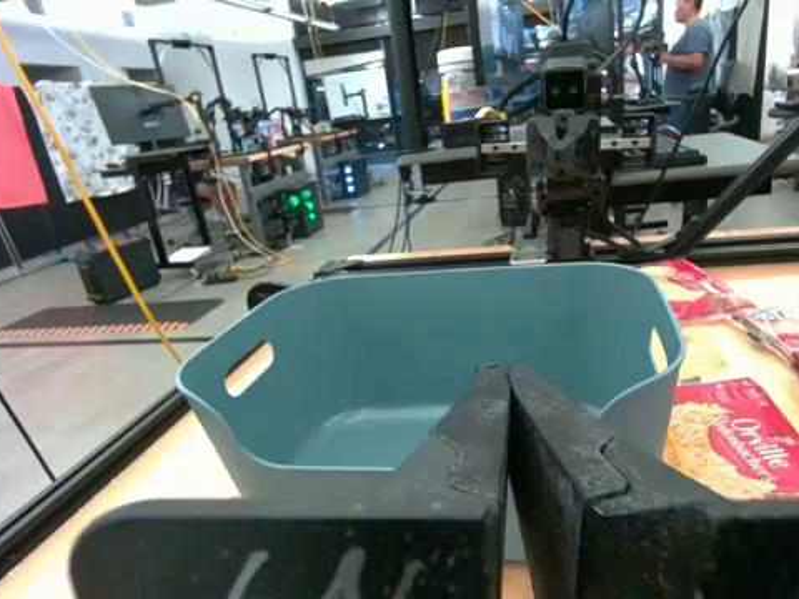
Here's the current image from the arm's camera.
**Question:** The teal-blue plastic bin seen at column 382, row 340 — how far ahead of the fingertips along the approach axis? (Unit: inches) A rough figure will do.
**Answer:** 12 inches

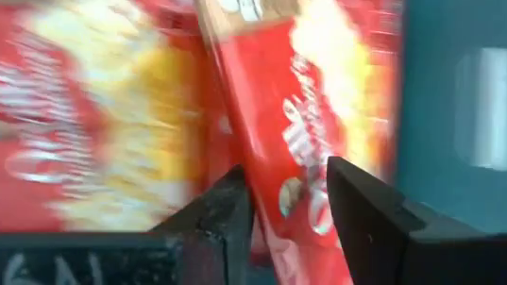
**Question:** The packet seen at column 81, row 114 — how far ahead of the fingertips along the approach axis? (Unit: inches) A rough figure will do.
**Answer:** 1 inch

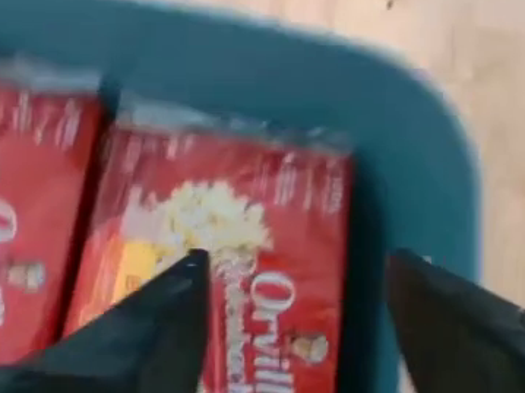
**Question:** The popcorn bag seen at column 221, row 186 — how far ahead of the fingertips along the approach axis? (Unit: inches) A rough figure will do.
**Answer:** 3 inches

